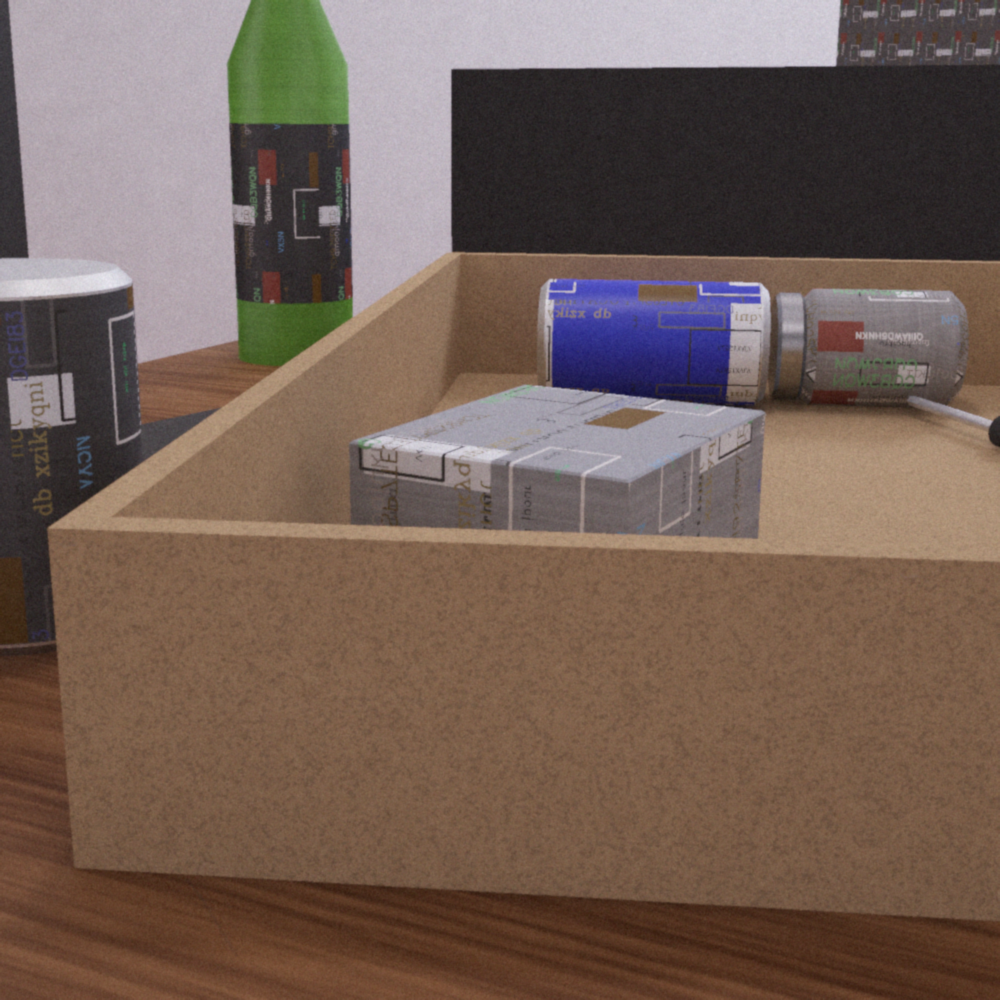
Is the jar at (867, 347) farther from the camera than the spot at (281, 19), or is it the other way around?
the spot at (281, 19)
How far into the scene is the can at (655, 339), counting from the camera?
74.0 cm
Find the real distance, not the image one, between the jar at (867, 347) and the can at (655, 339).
11.1 cm
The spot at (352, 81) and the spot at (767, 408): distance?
312.6 cm
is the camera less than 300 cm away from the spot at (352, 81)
no
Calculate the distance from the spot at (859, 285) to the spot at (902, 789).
59.6 cm
